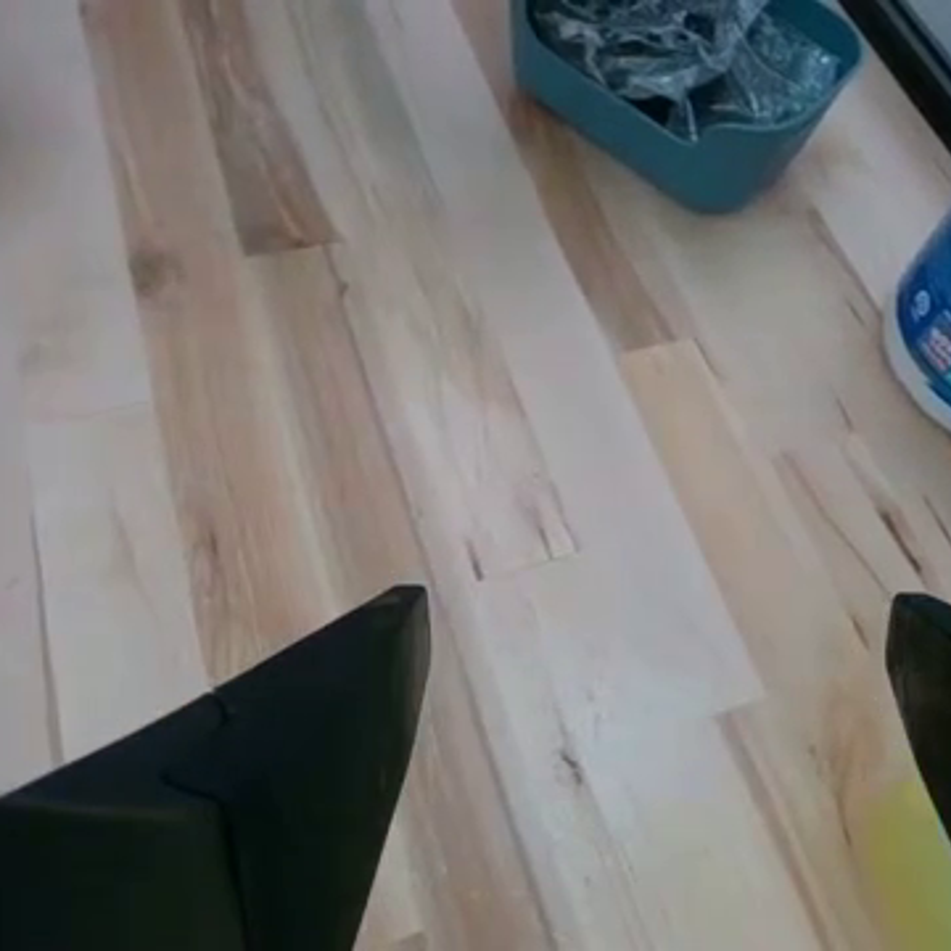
> Tell me the distance from the camera to the teal container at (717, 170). (Unit: cm) Use a full sentence.
The z-distance from the camera to the teal container is 37.4 cm.
> To have my jaws aim straight at the teal container, which way in my camera view: up or down? Use a full sentence.
In the camera picture, the vertical way to aim at the teal container is up.
> Is the teal container left or right of the robot hand? Use a full sentence.
Horizontally, the teal container is offset from the gripper to the right.
